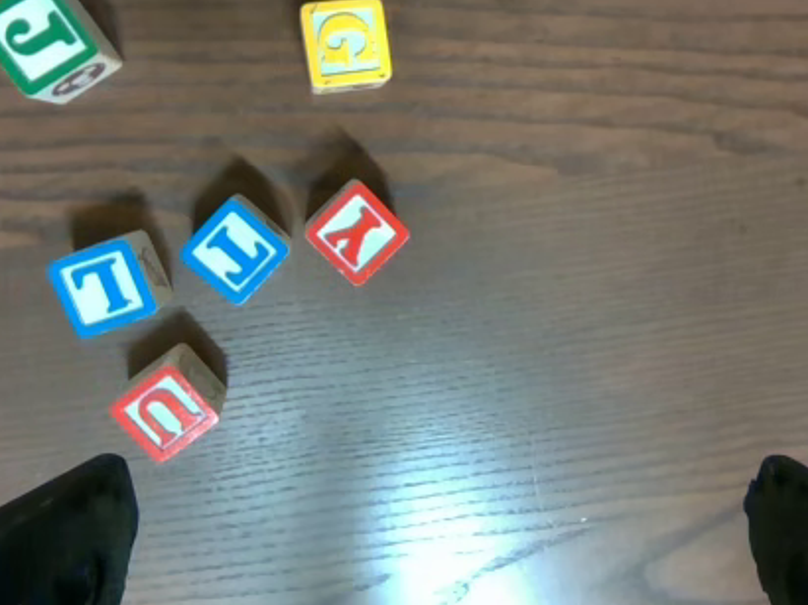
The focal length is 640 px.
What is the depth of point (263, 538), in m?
0.296
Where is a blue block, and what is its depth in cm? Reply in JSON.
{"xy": [235, 249], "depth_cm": 24.0}
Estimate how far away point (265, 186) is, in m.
0.268
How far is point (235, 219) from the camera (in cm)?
23.8
